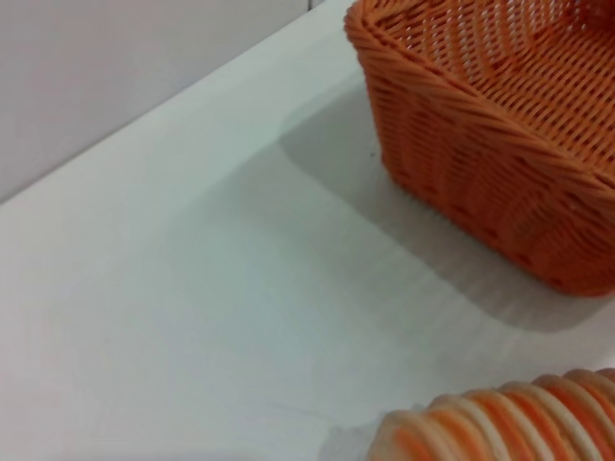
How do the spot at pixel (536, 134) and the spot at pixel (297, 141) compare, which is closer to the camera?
The spot at pixel (536, 134), it seems.
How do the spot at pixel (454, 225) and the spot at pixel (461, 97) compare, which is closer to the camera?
The spot at pixel (461, 97), it seems.
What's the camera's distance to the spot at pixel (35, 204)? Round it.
Roughly 32 centimetres.
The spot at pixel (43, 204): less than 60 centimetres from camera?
Yes.
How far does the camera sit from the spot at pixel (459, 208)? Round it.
Estimated at 29 centimetres.
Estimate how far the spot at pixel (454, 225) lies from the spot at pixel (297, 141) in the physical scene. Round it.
approx 11 centimetres
